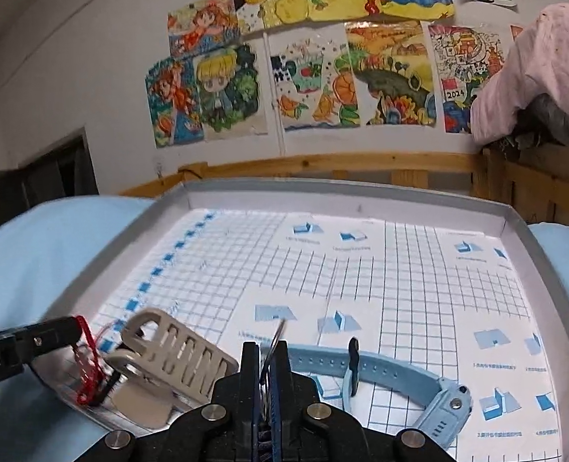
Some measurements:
What's the distance from my viewpoint to the surface at <387, 454>? I need it in centimetres. 5.9 cm
Am I right that the surface at <399, 81> is closer to the camera than the surface at <380, 389>, or not? (Y/N) N
Out of the surface at <505, 179> and the surface at <117, 76>, which is closer in? the surface at <505, 179>
how far away is the surface at <281, 133> from the camera in this shot
I need it in centimetres. 102.0 cm
Estimate how far from the lens the surface at <264, 270> is. I need it in centimetres. 22.8 cm
